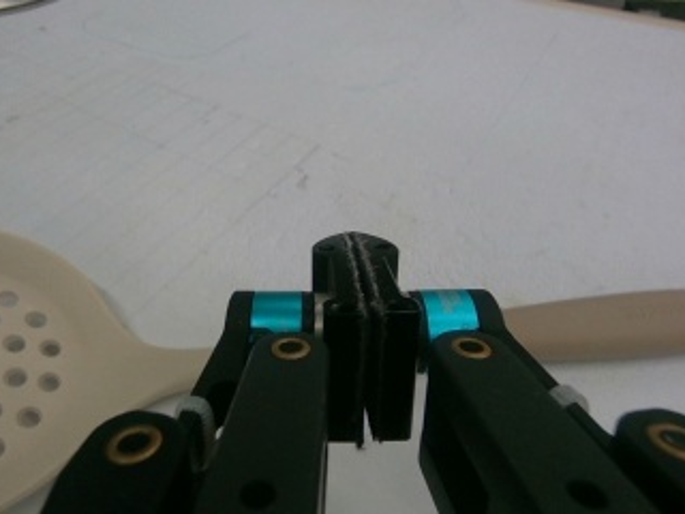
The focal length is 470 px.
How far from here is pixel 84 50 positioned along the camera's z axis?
342 mm

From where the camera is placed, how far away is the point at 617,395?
0.168 meters

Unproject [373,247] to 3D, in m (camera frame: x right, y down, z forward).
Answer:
(0.006, -0.002, 0.090)

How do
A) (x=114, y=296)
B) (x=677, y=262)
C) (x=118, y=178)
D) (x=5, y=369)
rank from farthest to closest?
(x=118, y=178), (x=677, y=262), (x=114, y=296), (x=5, y=369)

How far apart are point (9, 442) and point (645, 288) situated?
0.788ft

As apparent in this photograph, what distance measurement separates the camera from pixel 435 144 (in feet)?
0.863

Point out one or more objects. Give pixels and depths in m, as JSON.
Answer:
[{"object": "handle", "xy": [619, 322], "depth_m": 0.168}]

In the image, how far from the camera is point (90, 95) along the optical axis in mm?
297

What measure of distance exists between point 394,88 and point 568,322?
0.633ft

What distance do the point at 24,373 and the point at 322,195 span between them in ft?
0.482

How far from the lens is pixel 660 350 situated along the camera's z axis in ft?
0.562

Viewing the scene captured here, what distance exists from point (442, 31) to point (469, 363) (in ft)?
1.169

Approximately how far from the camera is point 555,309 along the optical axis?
171 millimetres

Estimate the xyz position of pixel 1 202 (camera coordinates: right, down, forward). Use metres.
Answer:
(-0.178, -0.028, 0.226)

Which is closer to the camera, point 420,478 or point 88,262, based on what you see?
point 420,478

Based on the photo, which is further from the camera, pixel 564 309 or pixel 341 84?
pixel 341 84

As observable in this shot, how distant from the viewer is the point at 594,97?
0.299 metres

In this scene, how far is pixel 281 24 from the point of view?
1.213 ft
